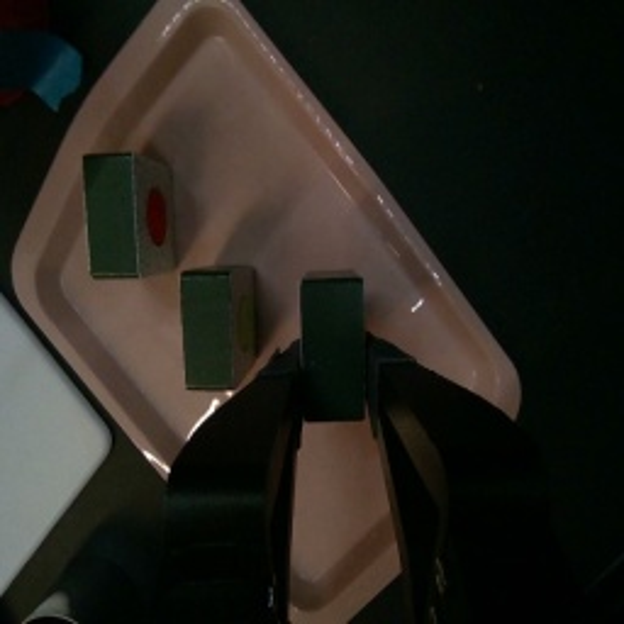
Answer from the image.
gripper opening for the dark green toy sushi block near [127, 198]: 3.4 centimeters
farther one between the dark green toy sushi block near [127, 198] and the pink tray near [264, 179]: the pink tray
